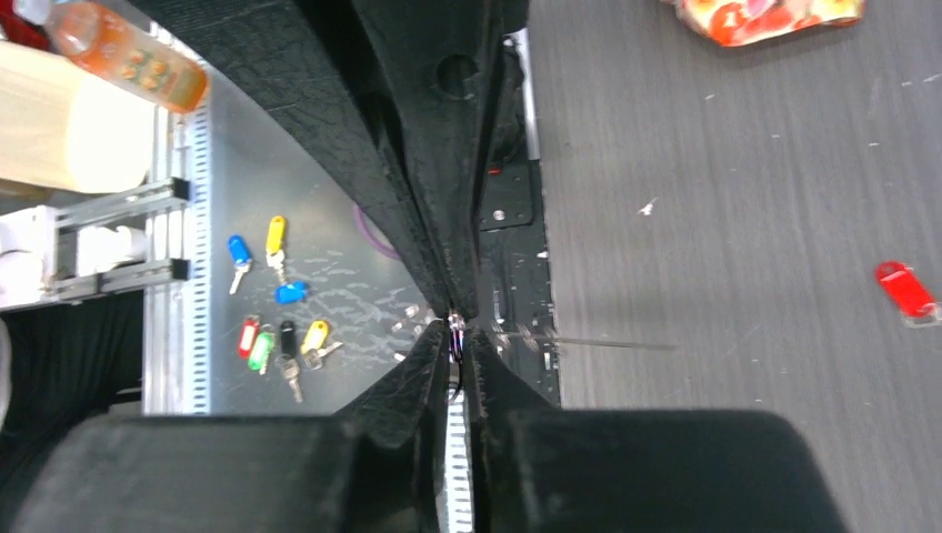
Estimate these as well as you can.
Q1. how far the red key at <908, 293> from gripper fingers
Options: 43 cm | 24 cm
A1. 43 cm

